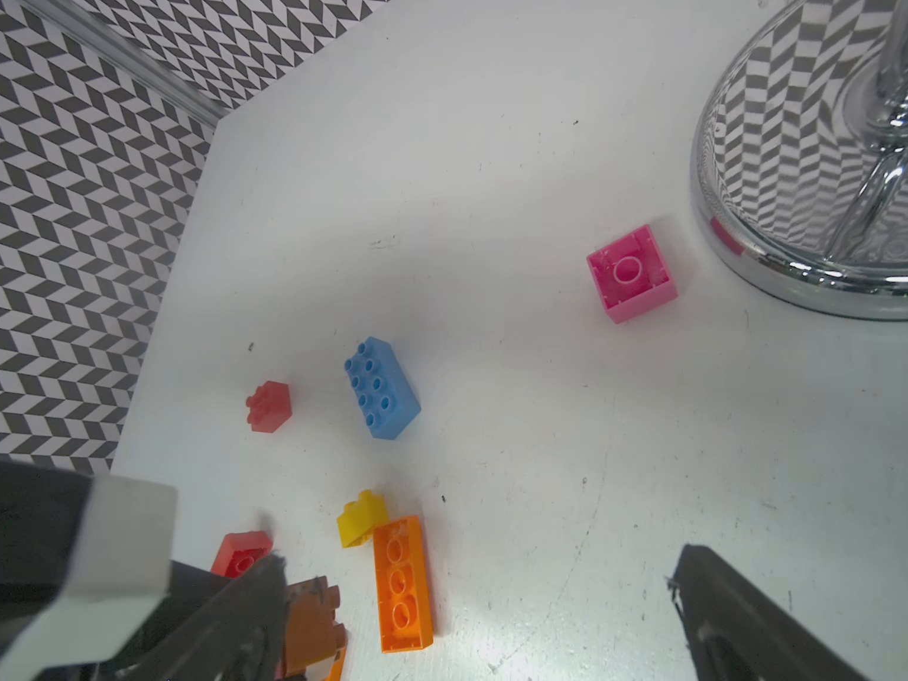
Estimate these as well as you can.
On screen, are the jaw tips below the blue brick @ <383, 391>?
yes
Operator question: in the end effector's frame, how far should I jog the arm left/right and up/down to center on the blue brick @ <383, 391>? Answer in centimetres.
left by 5 centimetres; down by 6 centimetres
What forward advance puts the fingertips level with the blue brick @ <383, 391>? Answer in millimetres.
about 158 millimetres
